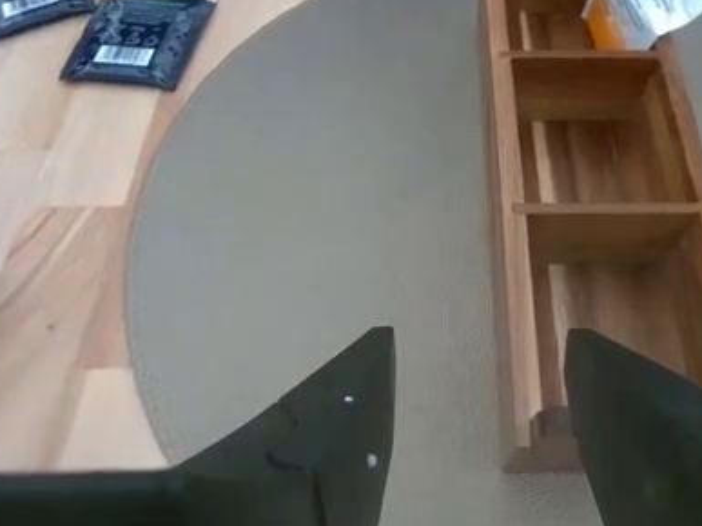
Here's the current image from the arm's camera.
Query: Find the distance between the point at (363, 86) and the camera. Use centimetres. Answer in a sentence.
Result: Looking through the camera, the point at (363, 86) is about 31.0 centimetres away.
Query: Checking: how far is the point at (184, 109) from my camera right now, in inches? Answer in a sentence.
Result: The point at (184, 109) lies at roughly 12.4 inches from the camera.
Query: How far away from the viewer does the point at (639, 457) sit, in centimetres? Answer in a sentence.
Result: The depth of the point at (639, 457) is 7.5 centimetres.
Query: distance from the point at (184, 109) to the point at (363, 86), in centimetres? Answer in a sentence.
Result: The segment joining the point at (184, 109) and the point at (363, 86) has a length of 9.3 centimetres.
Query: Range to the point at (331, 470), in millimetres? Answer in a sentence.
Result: Along the camera's viewing axis, the point at (331, 470) is 62 millimetres out.
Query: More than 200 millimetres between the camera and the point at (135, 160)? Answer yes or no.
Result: Yes.
